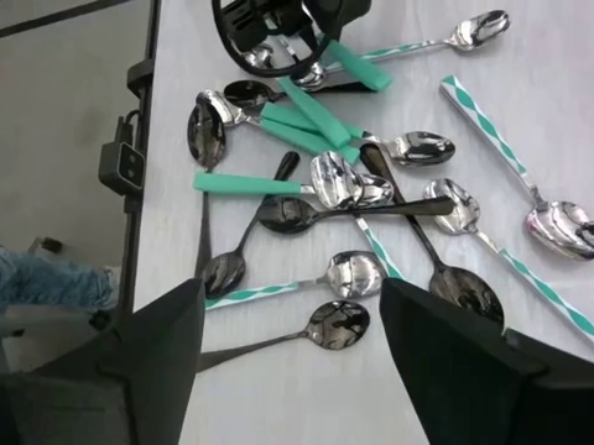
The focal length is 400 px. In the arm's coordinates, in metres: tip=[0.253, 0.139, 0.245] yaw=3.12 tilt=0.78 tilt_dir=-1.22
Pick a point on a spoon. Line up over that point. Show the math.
Spoon: pixel (334, 329)
Spot straight below the gripper: (368, 348)
Gap right in the picture ~ -0.024 m
Gap up in the picture ~ 0.014 m
Picture right, in the arm's axes = (cos(yaw), sin(yaw)) = (cos(3.12), sin(3.12)) = (-1.000, 0.022)
Picture up, in the arm's axes = (-sin(yaw), cos(yaw)) = (-0.022, -1.000)
Move = gap right * picture right + gap up * picture up = -0.024 * (-1.000, 0.022) + 0.014 * (-0.022, -1.000) = (0.024, -0.015) m
Target = tip + move = (0.253, 0.139) + (0.024, -0.015) = (0.277, 0.124) m
Distance to move = sqrt(0.024**2 + (-0.015)**2) = 0.028 m
Lined up before moving (within 0.02 m)? 0.028 >= 0.02, so no
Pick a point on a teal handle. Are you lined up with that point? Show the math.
Teal handle: pixel (332, 129)
Spot straight below the gripper: (368, 348)
Gap right in the picture ~ -0.013 m
Gap up in the picture ~ 0.202 m
Picture right, in the arm's axes = (cos(yaw), sin(yaw)) = (cos(3.12), sin(3.12)) = (-1.000, 0.022)
Picture up, in the arm's axes = (-sin(yaw), cos(yaw)) = (-0.022, -1.000)
Move = gap right * picture right + gap up * picture up = -0.013 * (-1.000, 0.022) + 0.202 * (-0.022, -1.000) = (0.009, -0.202) m
Target = tip + move = (0.253, 0.139) + (0.009, -0.202) = (0.262, -0.063) m
Distance to move = sqrt(0.009**2 + (-0.202)**2) = 0.202 m
Lined up (within 0.02 m)? 0.202 >= 0.02, so no
